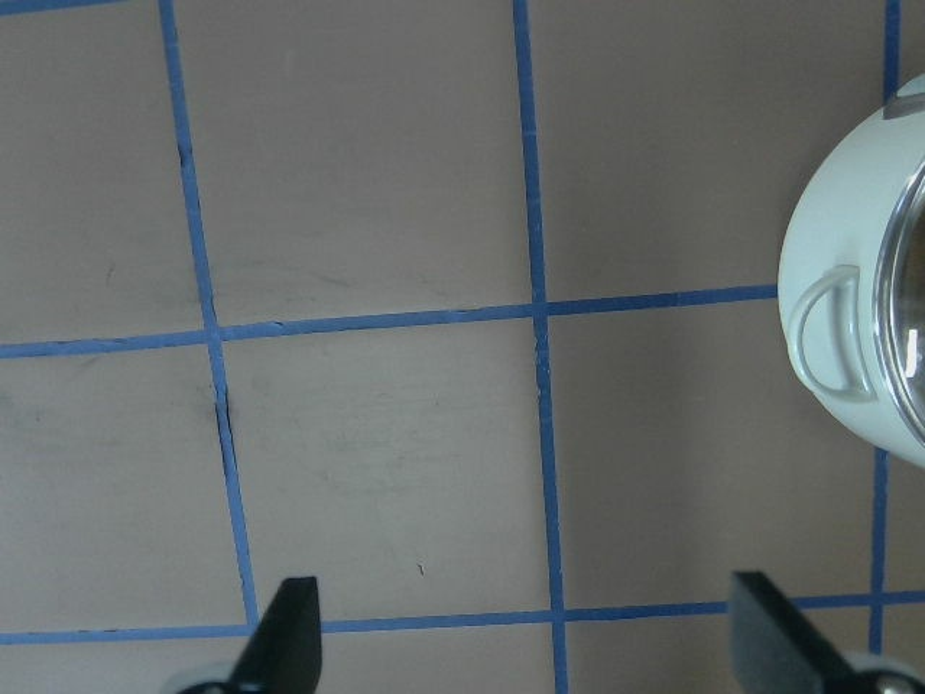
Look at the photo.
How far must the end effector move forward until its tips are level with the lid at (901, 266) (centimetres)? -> 17.9 cm
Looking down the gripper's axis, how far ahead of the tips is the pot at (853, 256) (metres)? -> 0.200 m
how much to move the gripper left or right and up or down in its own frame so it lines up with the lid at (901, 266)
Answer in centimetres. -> right: 20.3 cm, up: 8.0 cm
